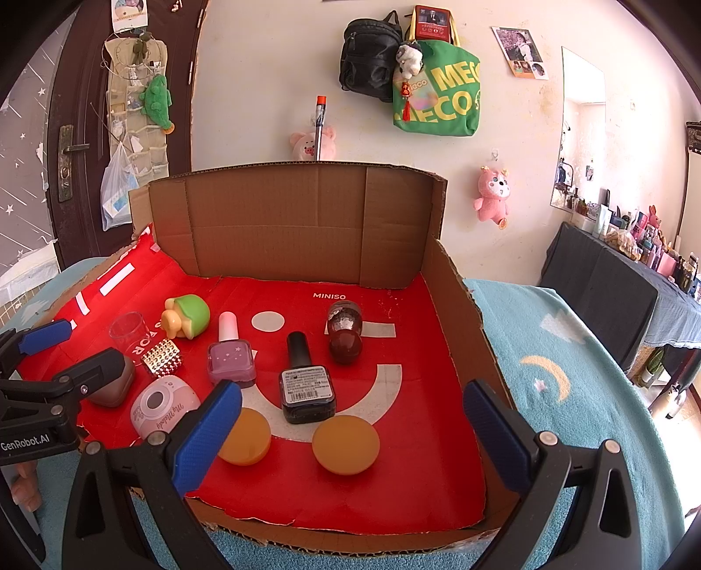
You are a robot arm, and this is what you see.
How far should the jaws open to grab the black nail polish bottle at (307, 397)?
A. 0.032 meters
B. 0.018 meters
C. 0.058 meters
A. 0.032 meters
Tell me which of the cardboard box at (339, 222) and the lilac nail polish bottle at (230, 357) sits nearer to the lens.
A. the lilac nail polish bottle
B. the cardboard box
A. the lilac nail polish bottle
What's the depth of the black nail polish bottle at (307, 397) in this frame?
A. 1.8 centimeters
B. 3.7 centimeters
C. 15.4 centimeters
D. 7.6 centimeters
C. 15.4 centimeters
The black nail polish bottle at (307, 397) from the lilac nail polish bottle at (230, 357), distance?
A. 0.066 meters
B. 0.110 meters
A. 0.066 meters
